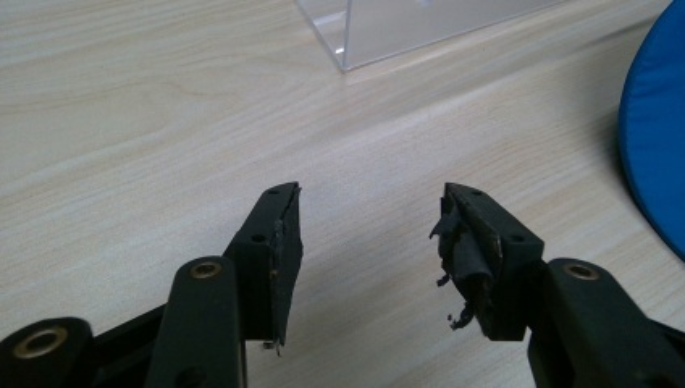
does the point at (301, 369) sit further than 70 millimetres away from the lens yes
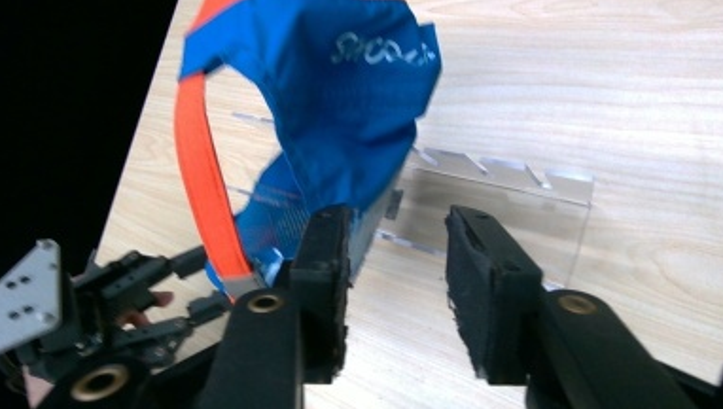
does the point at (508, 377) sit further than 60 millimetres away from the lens yes
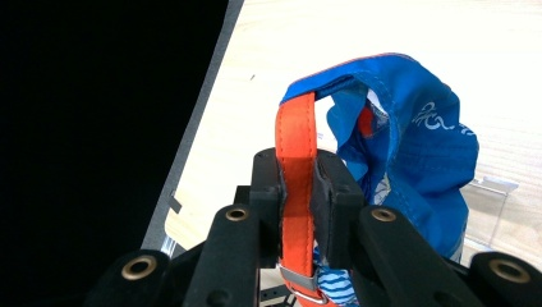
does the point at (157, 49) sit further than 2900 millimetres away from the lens no
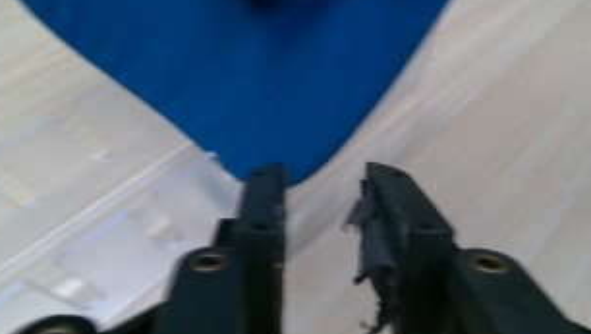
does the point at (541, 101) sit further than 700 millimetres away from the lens no
